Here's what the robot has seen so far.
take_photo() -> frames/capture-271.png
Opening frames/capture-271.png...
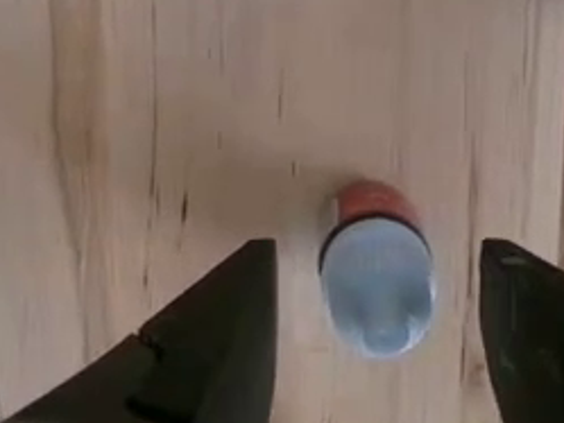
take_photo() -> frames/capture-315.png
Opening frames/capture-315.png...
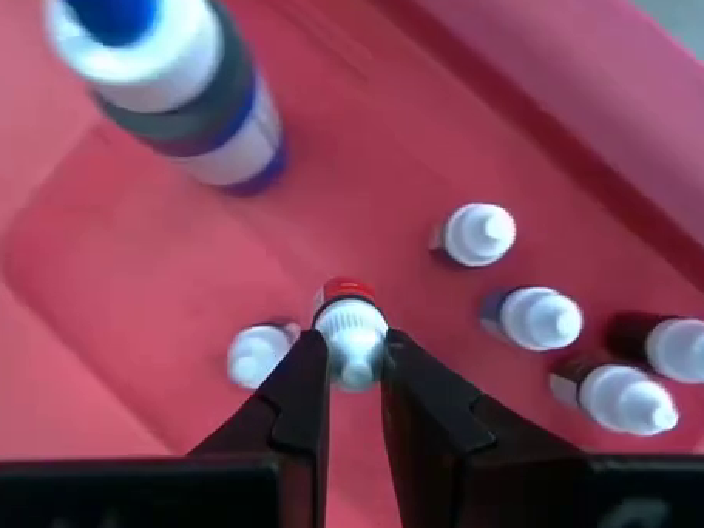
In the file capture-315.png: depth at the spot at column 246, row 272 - 17.6 centimetres
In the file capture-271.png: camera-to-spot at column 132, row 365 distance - 7.0 centimetres
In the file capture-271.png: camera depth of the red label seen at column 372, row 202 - 12.9 centimetres
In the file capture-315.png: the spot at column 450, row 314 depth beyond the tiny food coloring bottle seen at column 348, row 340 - 7.2 centimetres
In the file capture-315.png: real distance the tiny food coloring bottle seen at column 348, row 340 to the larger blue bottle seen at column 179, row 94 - 5.8 centimetres
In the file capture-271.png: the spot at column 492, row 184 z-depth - 14.0 centimetres
